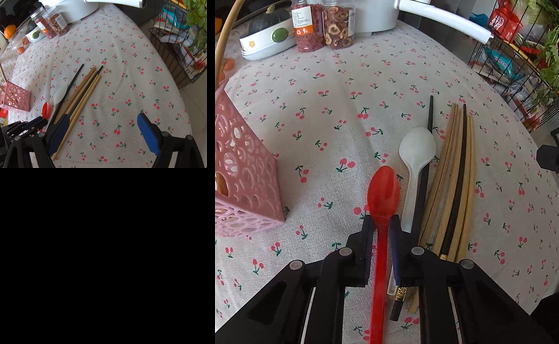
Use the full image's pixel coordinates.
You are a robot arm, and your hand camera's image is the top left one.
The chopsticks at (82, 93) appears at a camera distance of 20.5cm.
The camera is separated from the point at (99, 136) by 16.5cm.
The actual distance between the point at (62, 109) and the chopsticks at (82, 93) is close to 6.4cm.
